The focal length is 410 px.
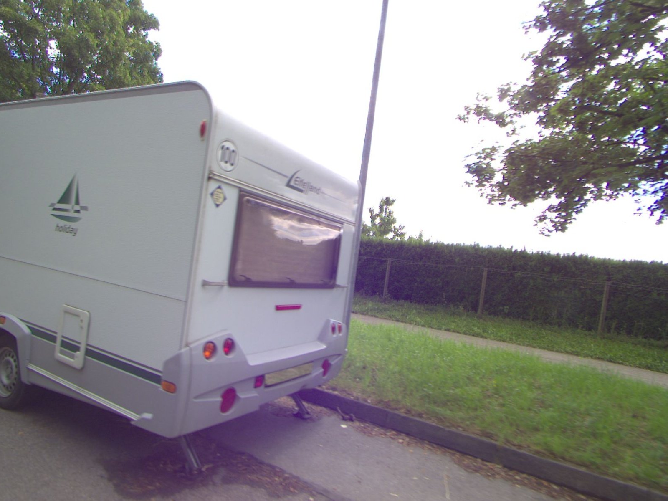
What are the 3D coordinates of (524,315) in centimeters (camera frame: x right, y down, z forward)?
(592, 193, 1285)

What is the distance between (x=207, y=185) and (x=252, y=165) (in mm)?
404

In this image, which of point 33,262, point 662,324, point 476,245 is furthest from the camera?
point 476,245

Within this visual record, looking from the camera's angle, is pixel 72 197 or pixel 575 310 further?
pixel 575 310

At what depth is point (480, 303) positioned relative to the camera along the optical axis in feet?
43.4

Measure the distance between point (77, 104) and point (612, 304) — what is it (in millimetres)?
13397

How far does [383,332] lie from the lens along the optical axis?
22.8ft

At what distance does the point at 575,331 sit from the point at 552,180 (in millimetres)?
8173

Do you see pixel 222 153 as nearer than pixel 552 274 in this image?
Yes

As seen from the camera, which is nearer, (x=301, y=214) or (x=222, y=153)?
(x=222, y=153)

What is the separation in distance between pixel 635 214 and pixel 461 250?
31.8ft

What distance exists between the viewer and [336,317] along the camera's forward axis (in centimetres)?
396

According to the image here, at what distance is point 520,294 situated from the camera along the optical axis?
1293 centimetres

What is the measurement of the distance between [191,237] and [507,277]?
41.0ft

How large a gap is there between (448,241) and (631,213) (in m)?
9.82

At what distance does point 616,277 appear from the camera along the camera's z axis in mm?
11816

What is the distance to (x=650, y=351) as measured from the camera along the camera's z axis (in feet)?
35.2

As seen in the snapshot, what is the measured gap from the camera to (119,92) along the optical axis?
9.20 feet

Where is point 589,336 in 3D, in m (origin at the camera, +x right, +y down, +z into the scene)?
(7.05, 2.29, 11.44)

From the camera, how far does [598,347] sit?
10810 mm

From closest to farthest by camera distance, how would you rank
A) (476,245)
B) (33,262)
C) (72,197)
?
(72,197) → (33,262) → (476,245)

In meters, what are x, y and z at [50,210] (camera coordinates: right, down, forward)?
(-2.15, -0.29, 3.10)

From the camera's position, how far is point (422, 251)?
14453 millimetres
